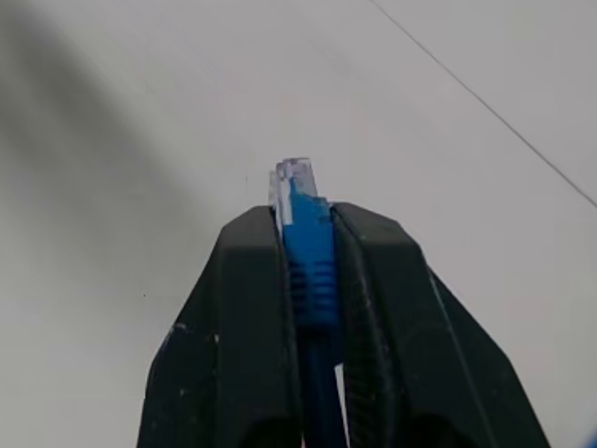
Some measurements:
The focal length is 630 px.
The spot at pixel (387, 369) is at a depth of 6.7 centimeters.
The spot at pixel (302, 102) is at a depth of 27.7 centimeters.
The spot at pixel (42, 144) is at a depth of 25.2 centimeters.
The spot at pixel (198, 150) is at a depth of 25.8 centimeters.
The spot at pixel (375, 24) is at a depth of 30.3 centimeters.
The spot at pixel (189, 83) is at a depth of 27.4 centimeters.
